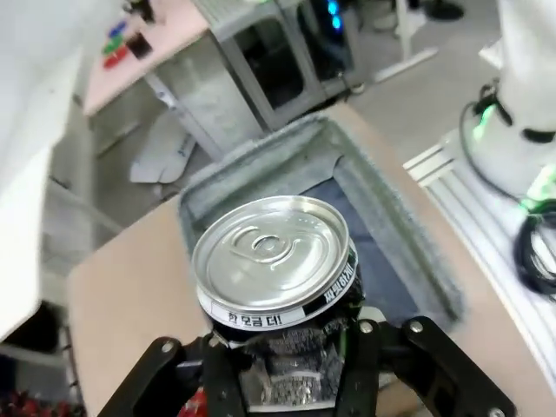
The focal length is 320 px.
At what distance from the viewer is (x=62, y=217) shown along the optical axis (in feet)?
5.087

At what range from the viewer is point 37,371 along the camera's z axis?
1.243 meters

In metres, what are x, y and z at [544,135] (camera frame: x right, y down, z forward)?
(0.344, -0.101, 0.295)

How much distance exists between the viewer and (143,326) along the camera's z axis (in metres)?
0.400

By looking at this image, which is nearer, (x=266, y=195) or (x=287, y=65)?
(x=266, y=195)

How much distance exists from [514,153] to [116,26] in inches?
83.10

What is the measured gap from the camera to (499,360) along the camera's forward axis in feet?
0.802

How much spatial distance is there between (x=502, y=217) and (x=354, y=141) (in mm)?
308

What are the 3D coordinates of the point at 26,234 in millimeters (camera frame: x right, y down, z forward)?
(-681, 57, 653)

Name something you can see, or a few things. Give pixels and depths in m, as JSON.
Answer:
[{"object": "black can", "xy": [270, 255], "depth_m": 0.107}]

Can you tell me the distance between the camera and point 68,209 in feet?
5.316

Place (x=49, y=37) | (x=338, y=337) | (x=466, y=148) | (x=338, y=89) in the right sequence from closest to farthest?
(x=338, y=337)
(x=466, y=148)
(x=338, y=89)
(x=49, y=37)

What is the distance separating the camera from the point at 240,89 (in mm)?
1499

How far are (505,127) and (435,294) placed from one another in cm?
26.4

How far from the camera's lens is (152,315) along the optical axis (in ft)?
1.324

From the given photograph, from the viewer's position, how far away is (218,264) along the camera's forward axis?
0.108 metres

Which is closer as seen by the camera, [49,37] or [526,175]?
[526,175]

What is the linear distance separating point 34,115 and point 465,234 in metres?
2.051
